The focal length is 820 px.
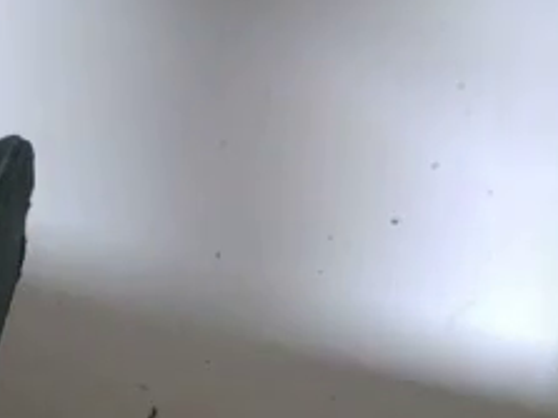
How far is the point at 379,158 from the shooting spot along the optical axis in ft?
1.178

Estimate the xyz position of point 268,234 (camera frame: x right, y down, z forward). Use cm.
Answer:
(-0.4, 1.1, 35.5)

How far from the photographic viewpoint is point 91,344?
35.2 centimetres

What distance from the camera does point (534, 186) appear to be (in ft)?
1.193

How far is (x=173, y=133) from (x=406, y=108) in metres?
0.102

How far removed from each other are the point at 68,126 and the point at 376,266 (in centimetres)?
14.5

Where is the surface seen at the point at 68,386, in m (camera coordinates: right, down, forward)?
(-0.089, 0.076, 0.353)

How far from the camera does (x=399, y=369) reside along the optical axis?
0.358 m

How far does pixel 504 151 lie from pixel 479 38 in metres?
0.051

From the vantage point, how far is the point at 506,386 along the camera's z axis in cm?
35.9

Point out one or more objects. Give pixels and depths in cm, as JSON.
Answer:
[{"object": "drawer floor", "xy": [321, 66], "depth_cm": 35.8}]

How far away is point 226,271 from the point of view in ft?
1.161

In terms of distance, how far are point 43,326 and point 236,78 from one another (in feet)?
0.440

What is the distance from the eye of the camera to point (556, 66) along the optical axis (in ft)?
1.180

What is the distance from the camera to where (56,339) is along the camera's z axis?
1.152 feet
